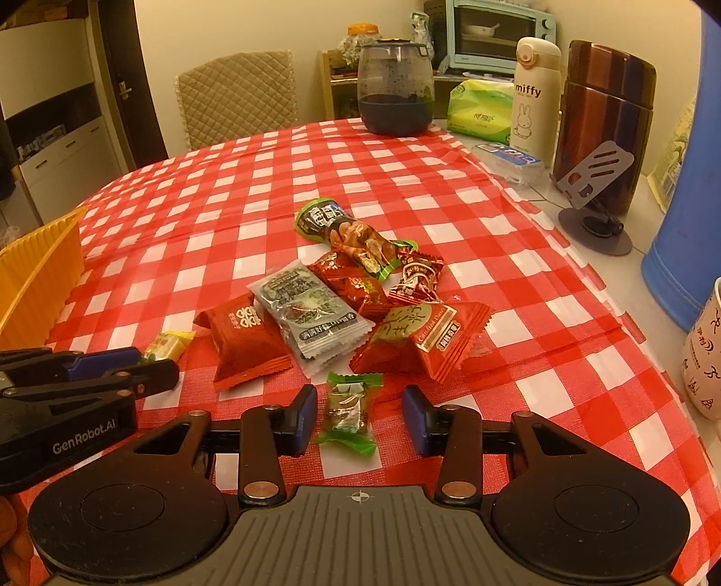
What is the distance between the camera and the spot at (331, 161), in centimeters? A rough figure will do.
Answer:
42 cm.
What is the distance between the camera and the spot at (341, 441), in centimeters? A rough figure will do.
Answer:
15 cm.
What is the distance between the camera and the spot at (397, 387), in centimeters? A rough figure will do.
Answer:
18 cm.
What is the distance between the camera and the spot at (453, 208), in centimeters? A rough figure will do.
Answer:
31 cm.
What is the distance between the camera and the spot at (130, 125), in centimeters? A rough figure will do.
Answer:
228 cm.
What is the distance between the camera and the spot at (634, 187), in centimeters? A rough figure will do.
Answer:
28 cm.
